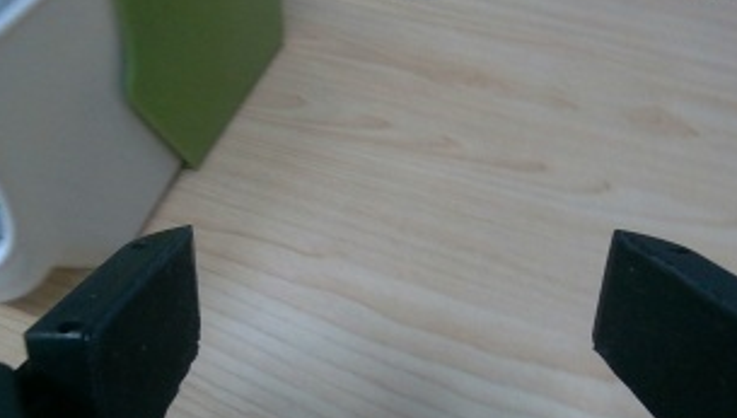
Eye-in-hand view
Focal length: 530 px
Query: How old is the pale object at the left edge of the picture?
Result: I can't tell its age from a photo.
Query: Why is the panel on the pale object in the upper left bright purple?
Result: It isn't purple; the panel is green.
Query: The spot at (196, 30) and the surface at (102, 295): distance in millimeters? Leave out the unit.
Result: 181
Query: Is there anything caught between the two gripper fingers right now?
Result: No, the gripper is open with nothing between its fingers.
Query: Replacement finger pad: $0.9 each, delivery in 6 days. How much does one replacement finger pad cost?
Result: $0.9 each
